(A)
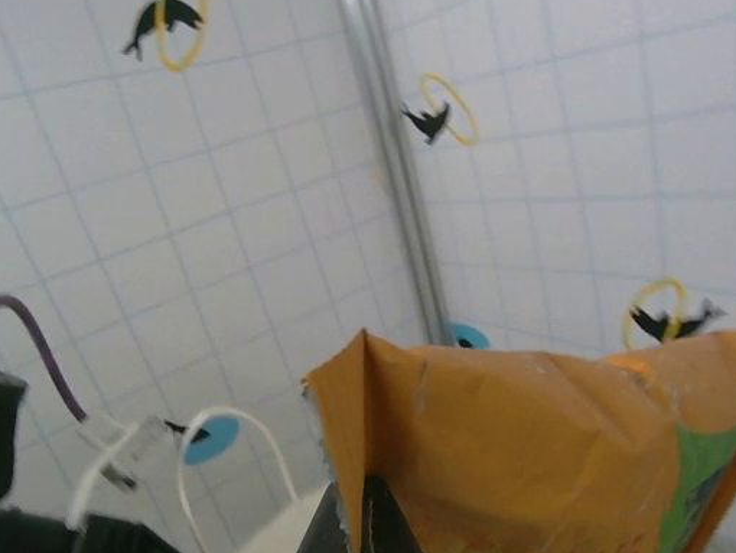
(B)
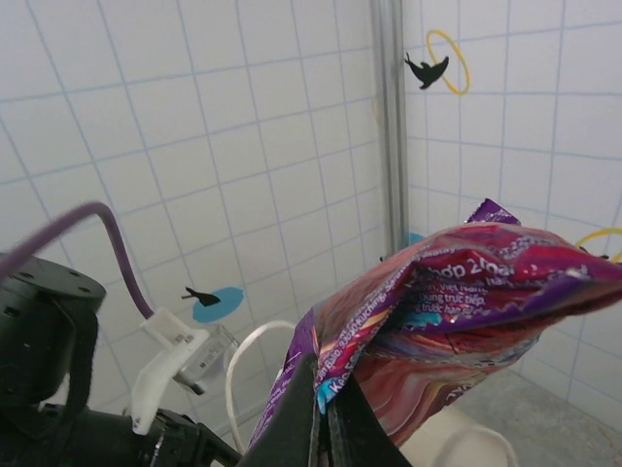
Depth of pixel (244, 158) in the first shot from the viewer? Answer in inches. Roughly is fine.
The distance between the lens and pixel (244, 158) in the first shot is 27 inches.
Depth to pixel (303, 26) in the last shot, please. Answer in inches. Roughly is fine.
The camera's distance to pixel (303, 26) in the last shot comes out to 21 inches.
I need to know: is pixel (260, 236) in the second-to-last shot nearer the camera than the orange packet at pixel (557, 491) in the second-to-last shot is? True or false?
false
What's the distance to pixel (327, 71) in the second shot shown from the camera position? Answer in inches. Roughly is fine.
Pixel (327, 71) in the second shot shown appears at a camera distance of 23 inches.
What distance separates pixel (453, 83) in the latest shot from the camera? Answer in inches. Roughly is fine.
The camera's distance to pixel (453, 83) in the latest shot comes out to 22 inches.
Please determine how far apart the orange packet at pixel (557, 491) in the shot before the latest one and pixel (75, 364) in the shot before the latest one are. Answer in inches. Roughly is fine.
The orange packet at pixel (557, 491) in the shot before the latest one and pixel (75, 364) in the shot before the latest one sit about 24 inches from each other.
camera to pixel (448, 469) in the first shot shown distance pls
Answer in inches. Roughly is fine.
The camera sees pixel (448, 469) in the first shot shown at a depth of 4 inches.
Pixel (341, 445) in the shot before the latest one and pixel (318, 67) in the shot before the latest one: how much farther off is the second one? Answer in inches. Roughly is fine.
Compared with pixel (341, 445) in the shot before the latest one, pixel (318, 67) in the shot before the latest one is farther from the lens by 25 inches.
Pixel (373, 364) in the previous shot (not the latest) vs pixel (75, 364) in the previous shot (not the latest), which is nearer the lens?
Of the two, pixel (373, 364) in the previous shot (not the latest) and pixel (75, 364) in the previous shot (not the latest), the one nearest the camera is pixel (373, 364) in the previous shot (not the latest).
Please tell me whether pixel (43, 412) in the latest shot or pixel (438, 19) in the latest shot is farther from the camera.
Measured from the camera, the farther of pixel (43, 412) in the latest shot and pixel (438, 19) in the latest shot is pixel (438, 19) in the latest shot.
